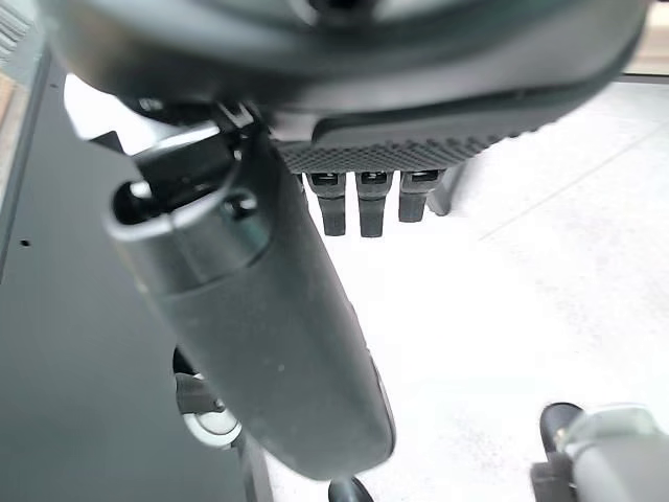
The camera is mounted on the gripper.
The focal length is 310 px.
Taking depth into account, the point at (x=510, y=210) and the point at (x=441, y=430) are 0.354m apart.
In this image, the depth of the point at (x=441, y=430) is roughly 0.454m.
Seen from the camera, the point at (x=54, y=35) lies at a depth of 0.042m.
